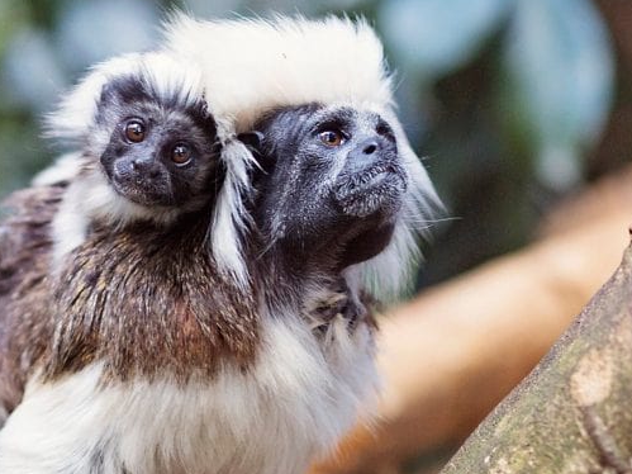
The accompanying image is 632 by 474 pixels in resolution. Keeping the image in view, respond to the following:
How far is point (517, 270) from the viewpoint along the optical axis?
3389mm

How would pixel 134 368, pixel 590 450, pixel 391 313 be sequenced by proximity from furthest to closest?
1. pixel 391 313
2. pixel 134 368
3. pixel 590 450

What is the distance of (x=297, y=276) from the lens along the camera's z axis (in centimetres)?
186

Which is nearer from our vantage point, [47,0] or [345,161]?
[345,161]

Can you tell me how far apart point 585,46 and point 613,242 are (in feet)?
1.78

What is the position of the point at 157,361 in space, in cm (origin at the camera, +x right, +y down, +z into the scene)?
(-21, 17, 171)

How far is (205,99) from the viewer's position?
184 centimetres

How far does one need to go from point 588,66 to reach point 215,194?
1672 mm

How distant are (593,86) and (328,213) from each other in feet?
5.15

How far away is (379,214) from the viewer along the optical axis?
5.99 ft

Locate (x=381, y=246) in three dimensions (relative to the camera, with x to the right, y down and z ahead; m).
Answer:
(0.10, 0.01, 1.91)

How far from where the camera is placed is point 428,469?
4263 mm

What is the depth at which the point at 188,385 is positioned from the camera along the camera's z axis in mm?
1714

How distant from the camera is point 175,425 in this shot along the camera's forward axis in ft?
5.68

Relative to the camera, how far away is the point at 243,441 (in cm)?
178

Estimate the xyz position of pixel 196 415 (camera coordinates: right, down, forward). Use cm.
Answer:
(-16, 24, 173)

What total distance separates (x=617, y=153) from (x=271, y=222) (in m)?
3.16

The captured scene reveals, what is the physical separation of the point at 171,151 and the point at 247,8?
2297 millimetres

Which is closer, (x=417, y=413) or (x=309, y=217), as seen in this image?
(x=309, y=217)

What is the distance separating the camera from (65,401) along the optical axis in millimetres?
1769

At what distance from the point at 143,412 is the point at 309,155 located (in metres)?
0.43

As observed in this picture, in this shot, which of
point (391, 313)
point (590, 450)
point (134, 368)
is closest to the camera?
point (590, 450)
